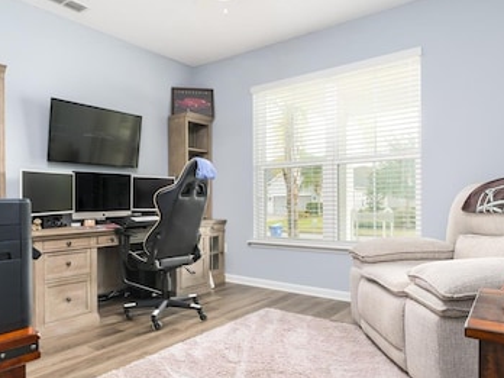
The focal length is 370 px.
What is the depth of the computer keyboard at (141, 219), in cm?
333.2
